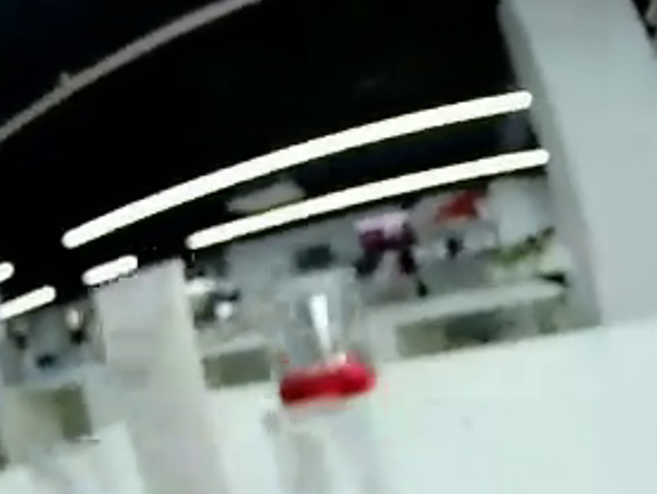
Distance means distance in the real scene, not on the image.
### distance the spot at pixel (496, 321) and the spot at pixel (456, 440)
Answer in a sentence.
The straight-line distance between the spot at pixel (496, 321) and the spot at pixel (456, 440) is 332.2 cm.

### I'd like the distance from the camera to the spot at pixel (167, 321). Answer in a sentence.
The distance from the camera to the spot at pixel (167, 321) is 20.8 cm.

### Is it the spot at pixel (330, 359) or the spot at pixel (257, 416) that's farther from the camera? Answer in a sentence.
Of the spot at pixel (330, 359) and the spot at pixel (257, 416), the more remote from the camera is the spot at pixel (257, 416).

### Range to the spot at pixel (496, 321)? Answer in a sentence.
The spot at pixel (496, 321) has a depth from the camera of 354.7 cm.

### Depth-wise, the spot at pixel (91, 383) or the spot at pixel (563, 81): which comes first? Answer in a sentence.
Between the spot at pixel (91, 383) and the spot at pixel (563, 81), the lens is nearest to the spot at pixel (563, 81).

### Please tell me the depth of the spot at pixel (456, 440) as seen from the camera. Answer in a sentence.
From where the picture was taken, the spot at pixel (456, 440) is about 43.7 cm away.

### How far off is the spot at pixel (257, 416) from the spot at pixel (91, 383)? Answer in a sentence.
The distance of the spot at pixel (91, 383) from the spot at pixel (257, 416) is about 249.9 cm.

